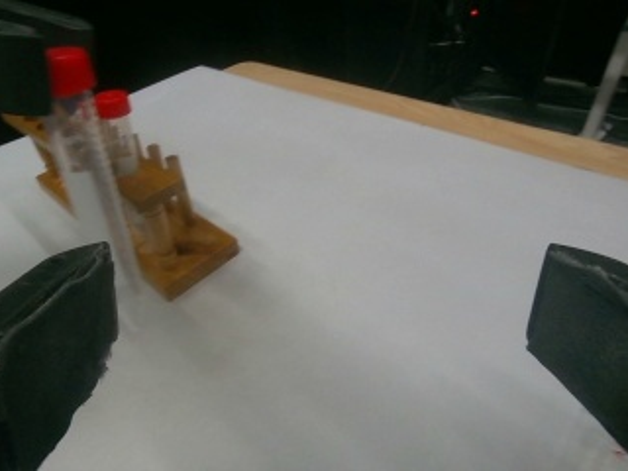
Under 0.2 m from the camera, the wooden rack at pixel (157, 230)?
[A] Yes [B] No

B

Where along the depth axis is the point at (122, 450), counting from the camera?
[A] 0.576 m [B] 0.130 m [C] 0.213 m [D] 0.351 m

C

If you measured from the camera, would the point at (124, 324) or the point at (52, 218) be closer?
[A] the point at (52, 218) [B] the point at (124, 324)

B

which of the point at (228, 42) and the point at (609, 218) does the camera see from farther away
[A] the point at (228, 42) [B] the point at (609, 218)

A

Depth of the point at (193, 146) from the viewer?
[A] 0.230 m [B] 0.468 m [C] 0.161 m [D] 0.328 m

B

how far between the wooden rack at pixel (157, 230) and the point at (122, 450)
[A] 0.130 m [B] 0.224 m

A

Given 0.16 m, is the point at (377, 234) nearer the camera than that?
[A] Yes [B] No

B

